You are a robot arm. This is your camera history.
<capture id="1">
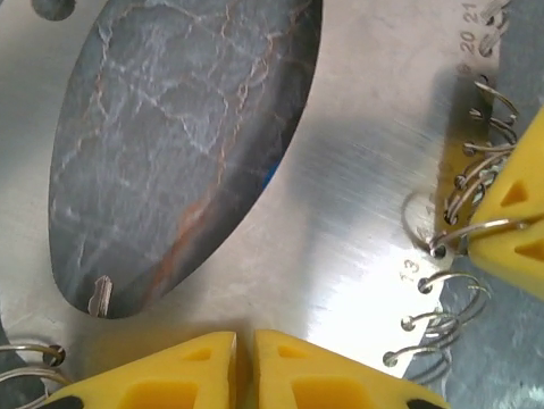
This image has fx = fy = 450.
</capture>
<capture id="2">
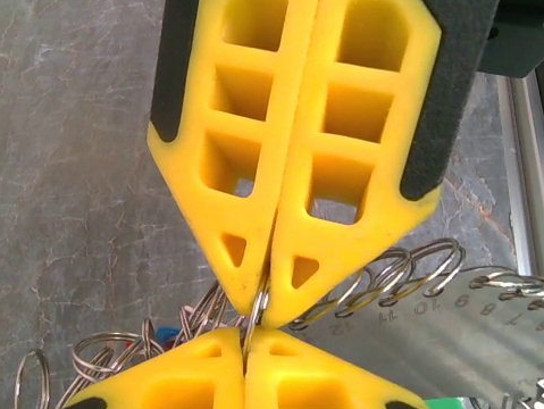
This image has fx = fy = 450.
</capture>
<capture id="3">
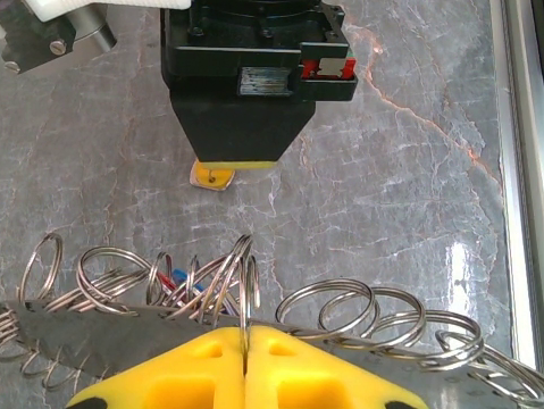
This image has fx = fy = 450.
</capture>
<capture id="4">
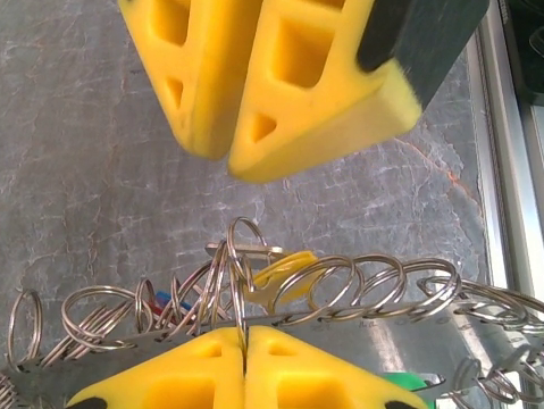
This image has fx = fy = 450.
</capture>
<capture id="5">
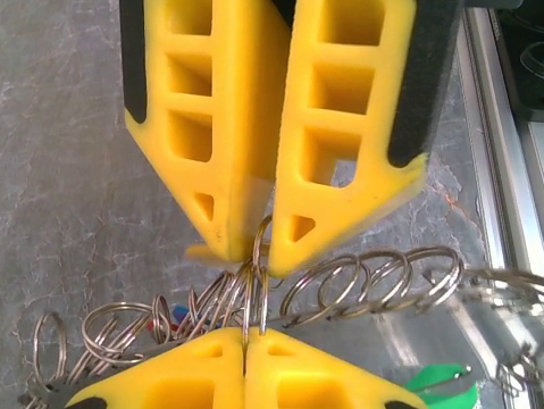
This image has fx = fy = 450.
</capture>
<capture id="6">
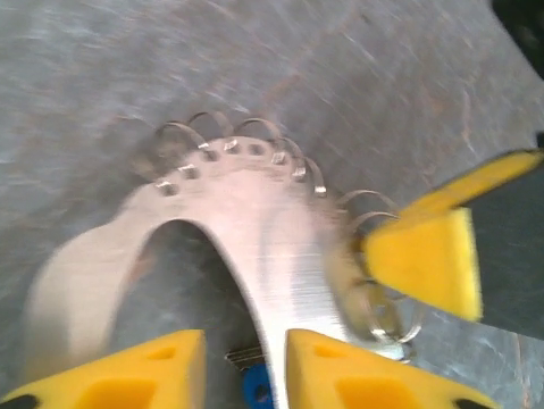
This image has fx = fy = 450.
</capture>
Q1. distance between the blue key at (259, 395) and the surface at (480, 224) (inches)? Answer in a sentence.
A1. distance from the blue key at (259, 395) to the surface at (480, 224) is roughly 3.8 inches

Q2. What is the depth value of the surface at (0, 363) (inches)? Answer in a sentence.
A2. The photo places the surface at (0, 363) at a depth of 5.1 inches.

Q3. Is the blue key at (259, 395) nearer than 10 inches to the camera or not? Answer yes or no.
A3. Yes

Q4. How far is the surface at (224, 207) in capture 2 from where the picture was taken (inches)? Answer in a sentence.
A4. Relative to the camera, the surface at (224, 207) in capture 2 sits at a depth of 3.0 inches.

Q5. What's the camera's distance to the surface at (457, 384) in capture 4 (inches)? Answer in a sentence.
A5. The camera sees the surface at (457, 384) in capture 4 at a depth of 4.8 inches.

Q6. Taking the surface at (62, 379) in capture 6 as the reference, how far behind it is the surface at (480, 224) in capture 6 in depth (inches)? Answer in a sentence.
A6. The distance from the camera to the surface at (480, 224) in capture 6 exceeds that to the surface at (62, 379) in capture 6 by 2.7 inches.

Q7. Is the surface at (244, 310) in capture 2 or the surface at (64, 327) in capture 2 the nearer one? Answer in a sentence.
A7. Checking the surface at (244, 310) in capture 2 against the surface at (64, 327) in capture 2, the one with less depth is the surface at (244, 310) in capture 2.

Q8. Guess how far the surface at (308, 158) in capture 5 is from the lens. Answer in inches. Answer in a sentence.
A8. The estimated depth of the surface at (308, 158) in capture 5 from the camera is 3.4 inches.

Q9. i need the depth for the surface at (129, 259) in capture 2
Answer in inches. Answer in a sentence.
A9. From where the picture was taken, the surface at (129, 259) in capture 2 is about 9.2 inches away.

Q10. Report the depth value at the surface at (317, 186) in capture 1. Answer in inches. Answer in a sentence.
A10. Judging by eye, the surface at (317, 186) in capture 1 is 4.5 inches from the camera.

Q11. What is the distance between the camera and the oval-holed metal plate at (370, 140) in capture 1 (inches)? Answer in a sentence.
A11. The photo places the oval-holed metal plate at (370, 140) in capture 1 at a depth of 4.7 inches.

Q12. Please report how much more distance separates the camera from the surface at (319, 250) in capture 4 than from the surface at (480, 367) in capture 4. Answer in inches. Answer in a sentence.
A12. The extra depth of the surface at (319, 250) in capture 4 over the surface at (480, 367) in capture 4 is 4.8 inches.

